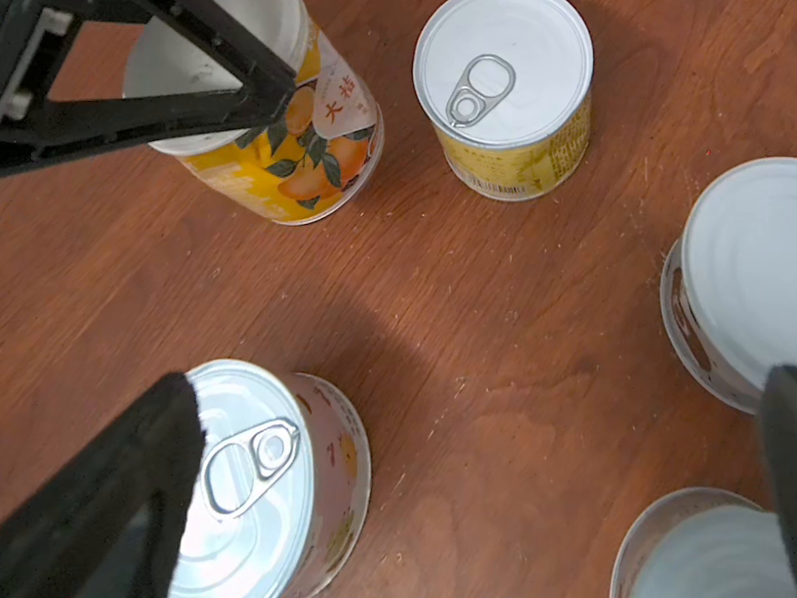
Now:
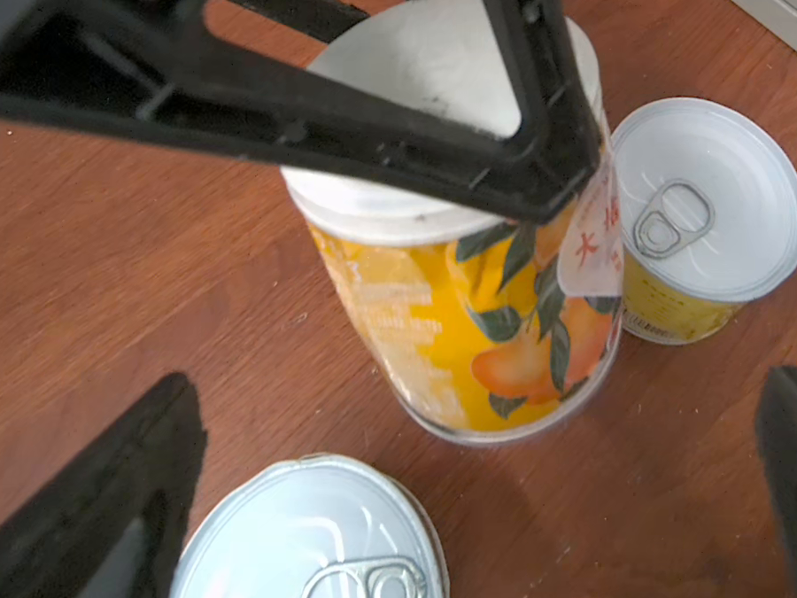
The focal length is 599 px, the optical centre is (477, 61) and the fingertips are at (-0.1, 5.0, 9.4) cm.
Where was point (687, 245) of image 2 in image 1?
[494, 107]
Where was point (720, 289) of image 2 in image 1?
[528, 134]
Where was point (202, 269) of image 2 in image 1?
[125, 259]
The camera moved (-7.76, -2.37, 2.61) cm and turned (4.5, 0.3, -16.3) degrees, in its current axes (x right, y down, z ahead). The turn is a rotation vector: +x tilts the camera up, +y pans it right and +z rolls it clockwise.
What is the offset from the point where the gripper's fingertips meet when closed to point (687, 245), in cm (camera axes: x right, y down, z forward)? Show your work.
In image 1: (494, 107)
Lens distortion: small
Corrected for the turn = (494, 107) rotated by (-4.5, -0.3, 16.3) degrees = (471, 157)
Disparity in x = 471 − 687 = -216 px
Pixels from centre = 471 − 477 = -6 px
Depth = (focal length × move right − pixels from centre × move ahead) / disparity = (599 × (-7.76) − (-6) × 2.61) / (-216) = (-4648.24 − (-15.66)) / (-216) = -4632.58 / (-216) = 21.4 cm
Right of the camera ≈ 7.6 cm
Down from the camera ≈ 6.2 cm
From the fingertips = (right, down, depth) − fingertips = (7.6, 6.2, 21.4) − (-0.1, 5.0, 9.4) = (7.7, 1.2, 12.0) cm
Between the fingers? no
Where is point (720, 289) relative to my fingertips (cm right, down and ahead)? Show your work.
In image 1: (528, 134)
Lens distortion: small
Corrected for the turn = (528, 134) rotated by (-4.5, -0.3, 16.3) degrees = (496, 193)
Disparity in x = 496 − 720 = -224 px
Pixels from centre = 496 − 477 = 19 px
Depth = (focal length × move right − pixels from centre × move ahead) / disparity = (599 × (-7.76) − 19 × 2.61) / (-224) = (-4648.24 − 49.59) / (-224) = -4697.83 / (-224) = 21.0 cm
Right of the camera ≈ 8.6 cm
Down from the camera ≈ 7.5 cm
From the fingertips = (right, down, depth) − fingertips = (8.6, 7.5, 21.0) − (-0.1, 5.0, 9.4) = (8.7, 2.5, 11.6) cm
Between the fingers? no
